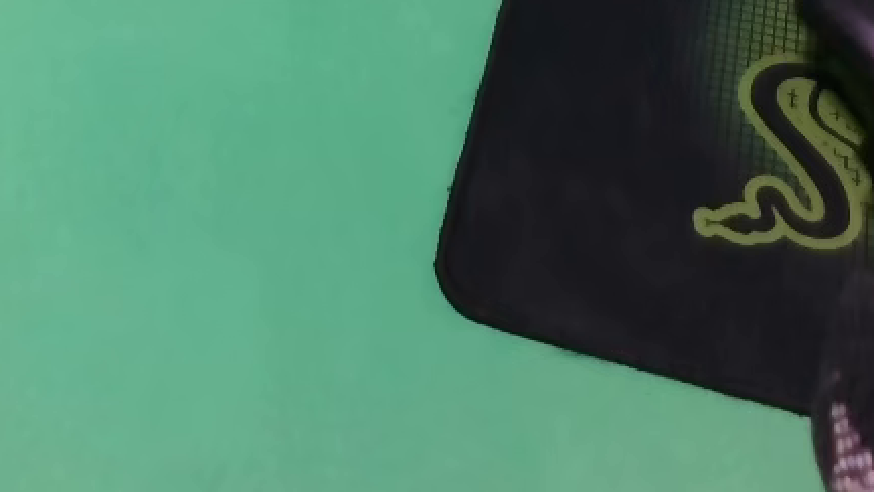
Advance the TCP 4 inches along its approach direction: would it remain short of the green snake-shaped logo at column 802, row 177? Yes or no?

Yes

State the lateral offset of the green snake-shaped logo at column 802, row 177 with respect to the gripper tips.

Right 6.5 inches

